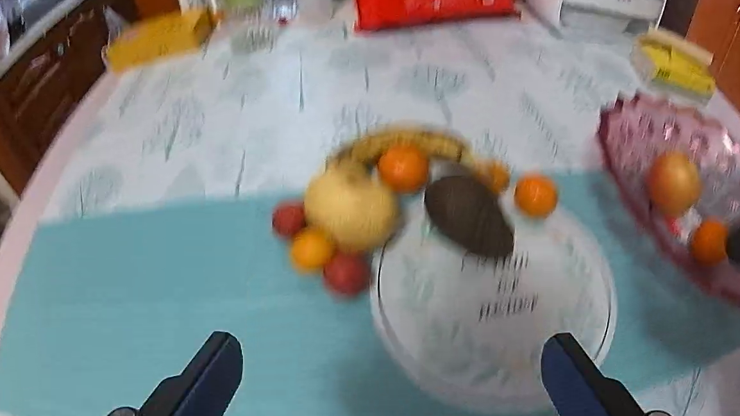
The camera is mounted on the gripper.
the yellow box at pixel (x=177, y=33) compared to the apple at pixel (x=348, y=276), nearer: the apple
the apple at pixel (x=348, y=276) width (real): 1.3 inches
